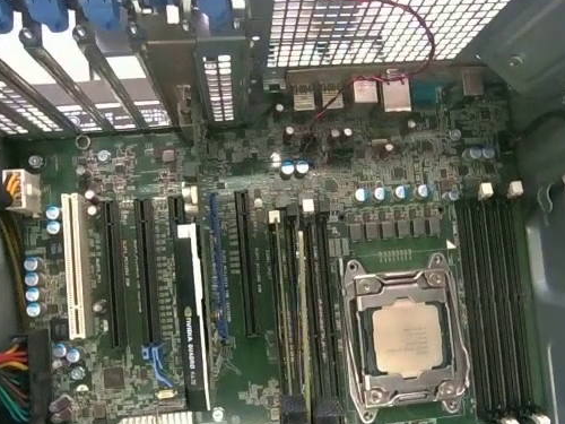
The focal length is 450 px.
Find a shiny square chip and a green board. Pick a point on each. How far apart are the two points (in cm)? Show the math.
Shiny square chip: pixel (407, 340), depth ≈ 27.9 cm
Green board: pixel (394, 183), depth ≈ 29.3 cm
Offset across the image ≈ 10.0 cm
Depth offset = 29.3 - 27.9 = 1.4 cm
Straight-line distance = √(offset across the image² + depth offset²) = √(10.0² + 1.4²) = 10.1 cm
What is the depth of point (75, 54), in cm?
18.6
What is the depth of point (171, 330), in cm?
27.3
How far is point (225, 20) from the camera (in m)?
0.176
